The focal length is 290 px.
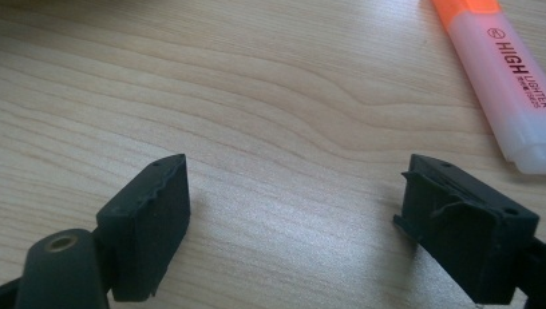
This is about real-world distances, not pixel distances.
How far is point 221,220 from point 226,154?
0.087ft

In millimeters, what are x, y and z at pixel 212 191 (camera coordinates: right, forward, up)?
(-23, 108, -14)

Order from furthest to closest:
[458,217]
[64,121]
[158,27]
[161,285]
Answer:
[158,27] → [64,121] → [161,285] → [458,217]

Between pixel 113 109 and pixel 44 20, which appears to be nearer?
pixel 113 109

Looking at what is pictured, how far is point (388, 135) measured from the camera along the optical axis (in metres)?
0.121

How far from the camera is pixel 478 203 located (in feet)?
0.207

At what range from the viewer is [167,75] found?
13.6cm

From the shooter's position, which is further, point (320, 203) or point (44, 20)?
point (44, 20)

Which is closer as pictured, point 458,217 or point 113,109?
point 458,217

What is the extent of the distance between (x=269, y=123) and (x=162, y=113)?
4.7cm

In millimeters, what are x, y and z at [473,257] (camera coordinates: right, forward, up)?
(44, 64, -23)

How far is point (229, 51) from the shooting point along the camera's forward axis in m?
0.144

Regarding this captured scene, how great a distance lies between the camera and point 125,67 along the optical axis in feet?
0.455

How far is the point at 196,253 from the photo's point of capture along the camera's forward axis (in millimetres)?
97

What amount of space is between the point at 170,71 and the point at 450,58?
0.136 m

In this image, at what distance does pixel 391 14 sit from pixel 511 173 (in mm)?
100

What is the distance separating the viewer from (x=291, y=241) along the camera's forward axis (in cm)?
10.0

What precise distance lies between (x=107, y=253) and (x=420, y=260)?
0.093m

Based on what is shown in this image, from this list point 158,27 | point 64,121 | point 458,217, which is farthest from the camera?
point 158,27

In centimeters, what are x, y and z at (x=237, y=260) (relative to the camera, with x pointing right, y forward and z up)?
(-1.2, 9.7, -3.5)

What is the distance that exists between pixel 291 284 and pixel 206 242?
0.031 m

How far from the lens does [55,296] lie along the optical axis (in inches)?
1.81

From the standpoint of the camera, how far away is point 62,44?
14.6 centimetres
